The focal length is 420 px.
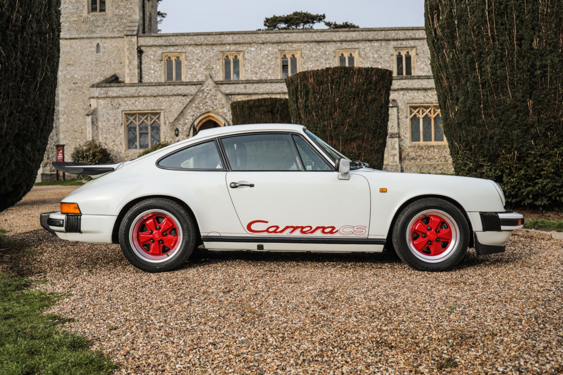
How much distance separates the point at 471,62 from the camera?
7.20 m

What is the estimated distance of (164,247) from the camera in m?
4.11

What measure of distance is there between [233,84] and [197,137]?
19.4 m

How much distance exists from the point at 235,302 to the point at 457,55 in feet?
20.8

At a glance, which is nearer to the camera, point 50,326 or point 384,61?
point 50,326

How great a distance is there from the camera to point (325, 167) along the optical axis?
4.11m

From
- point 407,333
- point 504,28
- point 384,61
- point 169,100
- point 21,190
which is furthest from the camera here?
point 384,61

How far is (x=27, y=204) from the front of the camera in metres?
11.4

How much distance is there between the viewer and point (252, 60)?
2808 centimetres

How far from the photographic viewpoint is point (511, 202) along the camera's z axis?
24.8ft

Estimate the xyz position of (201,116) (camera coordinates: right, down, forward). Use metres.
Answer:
(-4.06, -3.59, 21.45)

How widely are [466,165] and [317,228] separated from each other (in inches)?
188

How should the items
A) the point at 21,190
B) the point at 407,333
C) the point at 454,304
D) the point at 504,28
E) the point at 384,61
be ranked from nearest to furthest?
1. the point at 407,333
2. the point at 454,304
3. the point at 21,190
4. the point at 504,28
5. the point at 384,61

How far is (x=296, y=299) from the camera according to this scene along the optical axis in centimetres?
313

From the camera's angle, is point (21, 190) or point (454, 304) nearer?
point (454, 304)

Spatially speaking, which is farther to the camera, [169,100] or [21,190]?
[169,100]

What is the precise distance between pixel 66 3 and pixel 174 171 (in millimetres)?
30811

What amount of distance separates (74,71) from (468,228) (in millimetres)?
30319

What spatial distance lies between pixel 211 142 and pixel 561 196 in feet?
20.4

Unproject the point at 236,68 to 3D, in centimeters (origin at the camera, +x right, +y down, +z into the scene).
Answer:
(-301, -792, 2822)

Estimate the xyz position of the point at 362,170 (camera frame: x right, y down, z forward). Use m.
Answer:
(0.80, -0.17, 4.20)

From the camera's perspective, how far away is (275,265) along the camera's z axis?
427 cm

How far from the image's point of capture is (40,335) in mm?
2514
